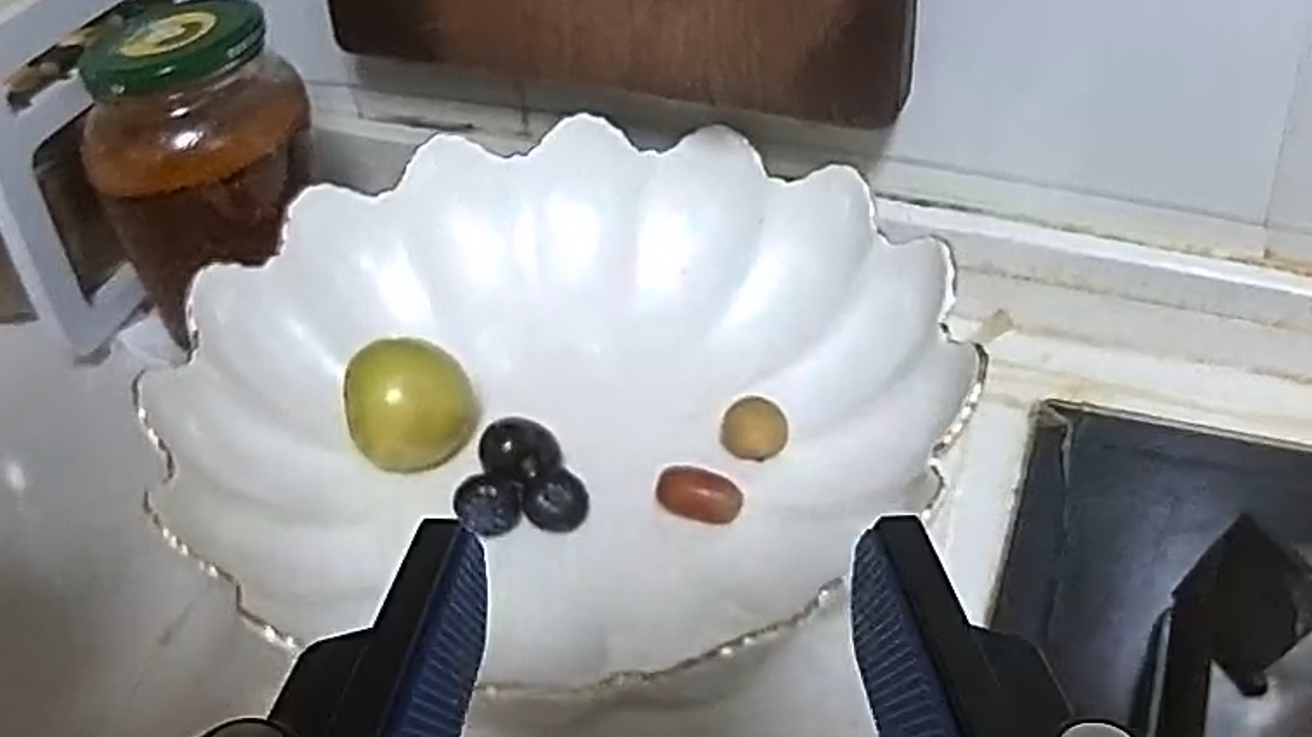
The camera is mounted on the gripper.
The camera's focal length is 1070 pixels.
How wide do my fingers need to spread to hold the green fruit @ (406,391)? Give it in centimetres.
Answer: About 4.7 centimetres.
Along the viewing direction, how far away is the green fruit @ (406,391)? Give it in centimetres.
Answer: 36.2 centimetres or so.
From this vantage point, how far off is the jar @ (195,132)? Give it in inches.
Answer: The camera is 15.5 inches from the jar @ (195,132).
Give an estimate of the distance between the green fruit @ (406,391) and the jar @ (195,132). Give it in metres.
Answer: Looks like 0.140 metres.
